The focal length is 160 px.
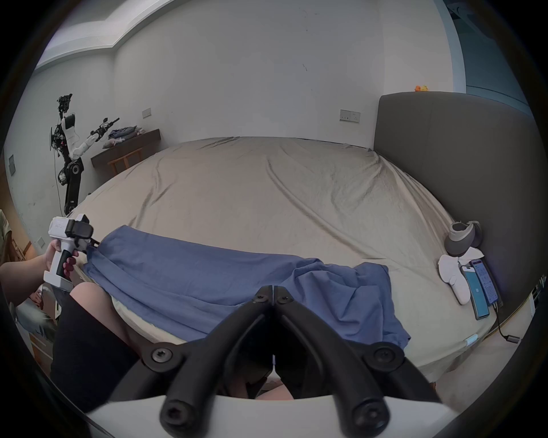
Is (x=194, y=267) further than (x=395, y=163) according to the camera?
No

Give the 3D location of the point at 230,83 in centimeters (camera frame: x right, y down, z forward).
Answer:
(-37.7, -117.5, 105.0)

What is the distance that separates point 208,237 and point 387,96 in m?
1.404

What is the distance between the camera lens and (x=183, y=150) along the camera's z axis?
3.648ft

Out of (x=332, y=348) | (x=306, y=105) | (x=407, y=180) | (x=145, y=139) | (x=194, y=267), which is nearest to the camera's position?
(x=332, y=348)

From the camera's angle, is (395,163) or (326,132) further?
(326,132)

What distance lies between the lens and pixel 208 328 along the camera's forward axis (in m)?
0.176

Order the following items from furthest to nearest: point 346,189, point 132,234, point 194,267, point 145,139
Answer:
point 145,139 → point 346,189 → point 132,234 → point 194,267

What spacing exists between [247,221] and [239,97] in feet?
4.324

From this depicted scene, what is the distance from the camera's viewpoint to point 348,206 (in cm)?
42.3

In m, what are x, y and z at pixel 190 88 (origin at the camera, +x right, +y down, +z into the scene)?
(-0.800, -1.258, 1.077)

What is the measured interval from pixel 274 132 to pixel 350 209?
1.152m

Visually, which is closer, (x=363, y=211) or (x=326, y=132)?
(x=363, y=211)

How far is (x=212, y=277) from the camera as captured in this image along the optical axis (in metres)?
0.246

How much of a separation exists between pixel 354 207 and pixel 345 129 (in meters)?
1.088

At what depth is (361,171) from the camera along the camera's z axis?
2.175ft

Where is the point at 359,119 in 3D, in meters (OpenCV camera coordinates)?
(0.715, -0.831, 1.064)

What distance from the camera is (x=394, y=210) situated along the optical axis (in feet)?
1.348

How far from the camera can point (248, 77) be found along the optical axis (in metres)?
1.001

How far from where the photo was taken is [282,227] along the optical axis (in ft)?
1.171

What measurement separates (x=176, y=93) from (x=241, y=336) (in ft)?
6.383

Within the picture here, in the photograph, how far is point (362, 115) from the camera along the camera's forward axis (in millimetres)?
1035

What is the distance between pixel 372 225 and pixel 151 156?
166.5cm
